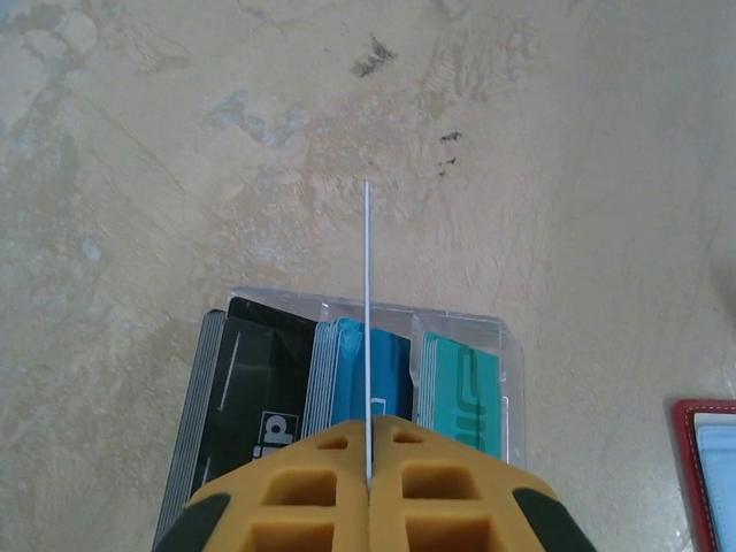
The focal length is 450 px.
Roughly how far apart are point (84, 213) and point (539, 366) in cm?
25.6

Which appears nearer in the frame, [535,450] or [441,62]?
[535,450]

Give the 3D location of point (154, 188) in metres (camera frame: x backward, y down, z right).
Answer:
(-0.255, -0.049, -0.119)

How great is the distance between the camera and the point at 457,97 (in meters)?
0.26

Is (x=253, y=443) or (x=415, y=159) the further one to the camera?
(x=415, y=159)

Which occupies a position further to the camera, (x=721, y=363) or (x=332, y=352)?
(x=721, y=363)

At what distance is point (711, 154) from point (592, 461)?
17.5 cm

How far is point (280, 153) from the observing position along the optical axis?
0.26 meters

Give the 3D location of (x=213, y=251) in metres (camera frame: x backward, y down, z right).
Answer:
(-0.238, -0.012, -0.080)

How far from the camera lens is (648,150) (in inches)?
9.47

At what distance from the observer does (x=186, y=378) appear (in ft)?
0.70

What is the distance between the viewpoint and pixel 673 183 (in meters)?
0.23

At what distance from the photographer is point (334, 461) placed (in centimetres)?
7.2

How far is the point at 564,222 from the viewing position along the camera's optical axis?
9.01 inches

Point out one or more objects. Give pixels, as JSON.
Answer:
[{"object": "clear plastic tray", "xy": [513, 351]}]

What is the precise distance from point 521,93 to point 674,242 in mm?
116

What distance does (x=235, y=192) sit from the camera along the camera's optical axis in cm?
25.0
